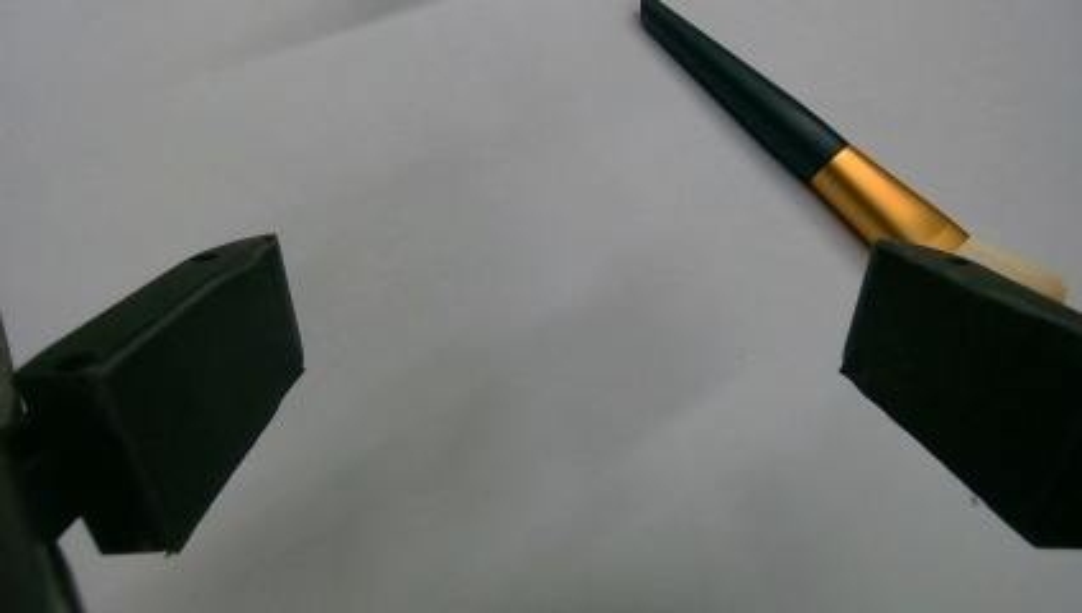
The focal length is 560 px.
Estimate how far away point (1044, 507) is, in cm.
6.2
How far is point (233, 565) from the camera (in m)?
0.127
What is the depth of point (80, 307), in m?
0.147
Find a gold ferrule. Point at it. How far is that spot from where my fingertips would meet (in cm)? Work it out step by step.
Where the fingertips would meet: pixel (565, 282), depth ~ 10.8 cm
Gold ferrule: pixel (884, 210), depth ~ 17.6 cm
Forward = object depth - fingertip depth = 17.6 - 10.8 = 6.8 cm
Right of the fingertips ~ 10.5 cm
Down from the fingertips ~ -2.6 cm
Total distance = sqrt(forward**2 + right**2 + down**2) = sqrt(6.8**2 + 10.5**2 + (-2.6)**2) = 12.8 cm
